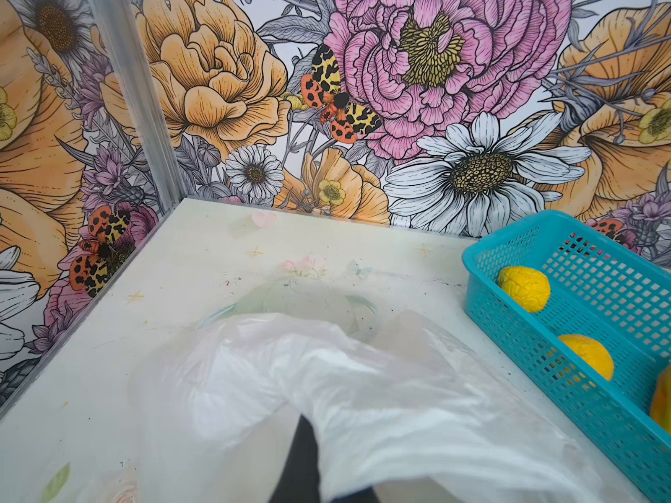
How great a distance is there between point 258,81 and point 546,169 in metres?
0.534

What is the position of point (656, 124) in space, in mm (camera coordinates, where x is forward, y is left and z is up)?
(457, -500, 186)

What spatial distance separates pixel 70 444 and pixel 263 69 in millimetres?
539

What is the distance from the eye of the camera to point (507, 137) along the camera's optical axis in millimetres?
493

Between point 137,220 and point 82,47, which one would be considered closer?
point 82,47

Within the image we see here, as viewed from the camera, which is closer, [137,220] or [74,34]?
[74,34]

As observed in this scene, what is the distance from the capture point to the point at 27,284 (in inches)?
14.43

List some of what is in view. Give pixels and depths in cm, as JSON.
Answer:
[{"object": "teal basket", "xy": [480, 279], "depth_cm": 39.5}]

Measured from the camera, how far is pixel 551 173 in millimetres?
526

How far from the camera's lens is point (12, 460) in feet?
0.963

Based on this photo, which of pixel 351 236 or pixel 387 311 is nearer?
pixel 387 311

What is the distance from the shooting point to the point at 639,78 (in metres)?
0.421

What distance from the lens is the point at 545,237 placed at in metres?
0.520

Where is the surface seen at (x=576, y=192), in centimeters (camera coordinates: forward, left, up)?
(54.5, -44.9, 10.4)

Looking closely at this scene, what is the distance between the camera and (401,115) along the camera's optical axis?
48.9 centimetres

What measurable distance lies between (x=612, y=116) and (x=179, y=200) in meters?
0.822

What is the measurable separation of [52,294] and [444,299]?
611mm

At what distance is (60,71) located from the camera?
0.361 m
